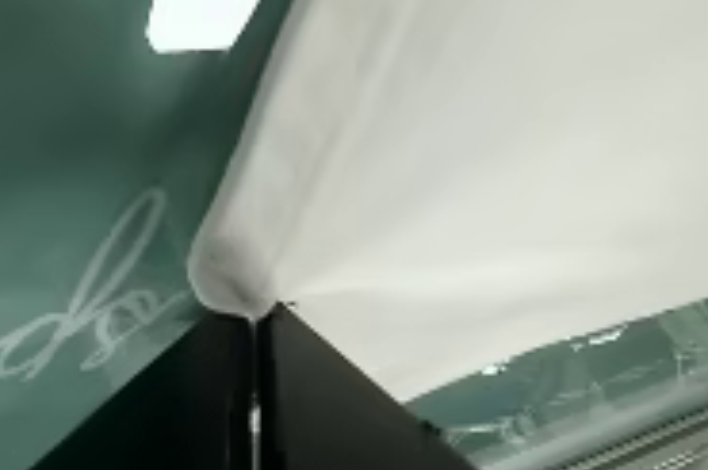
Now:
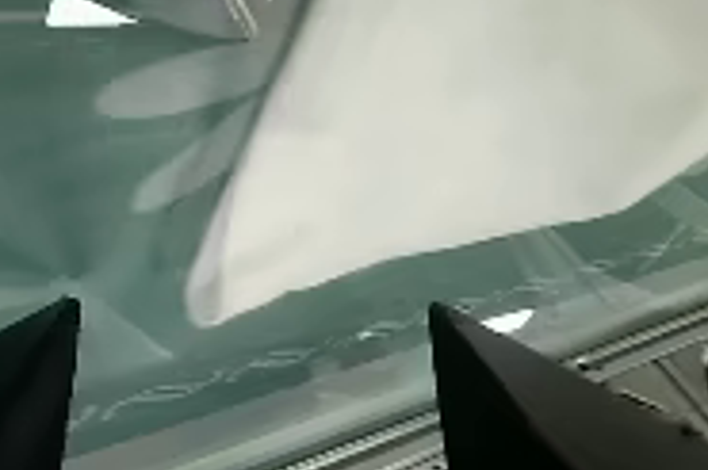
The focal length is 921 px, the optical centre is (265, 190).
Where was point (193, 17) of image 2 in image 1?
moved
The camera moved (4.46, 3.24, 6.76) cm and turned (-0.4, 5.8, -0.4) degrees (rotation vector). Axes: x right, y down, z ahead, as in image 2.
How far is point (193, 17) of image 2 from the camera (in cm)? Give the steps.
Same point in image 1: it moved, so can't triangulate
Estimated depth ~ 14.7 cm
